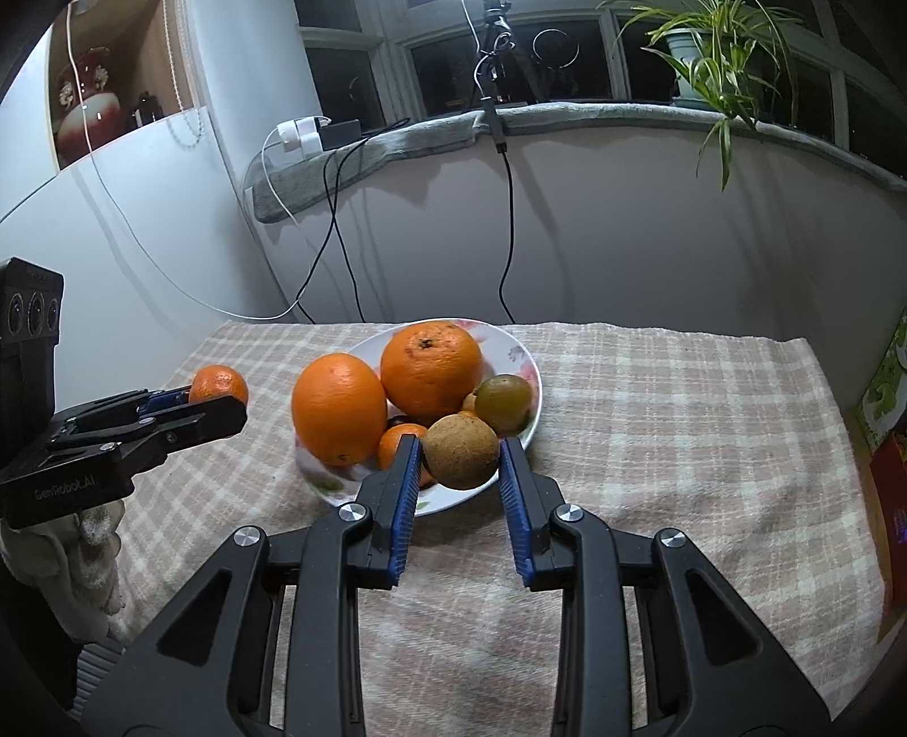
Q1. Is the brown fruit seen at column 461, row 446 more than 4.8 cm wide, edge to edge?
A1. no

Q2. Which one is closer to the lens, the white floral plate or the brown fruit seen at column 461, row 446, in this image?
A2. the brown fruit

